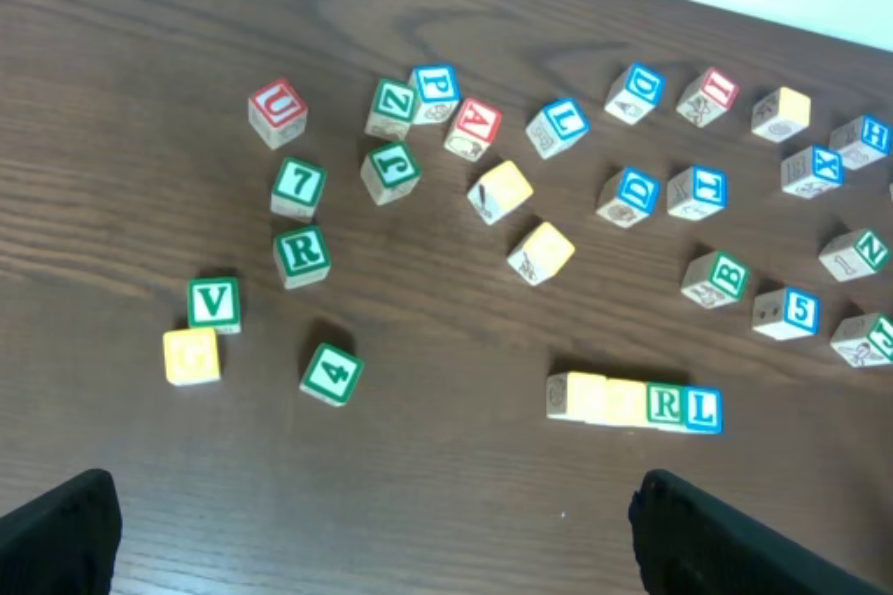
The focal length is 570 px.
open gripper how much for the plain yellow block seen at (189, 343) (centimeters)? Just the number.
3.2
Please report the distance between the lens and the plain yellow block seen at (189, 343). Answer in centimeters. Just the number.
34.3
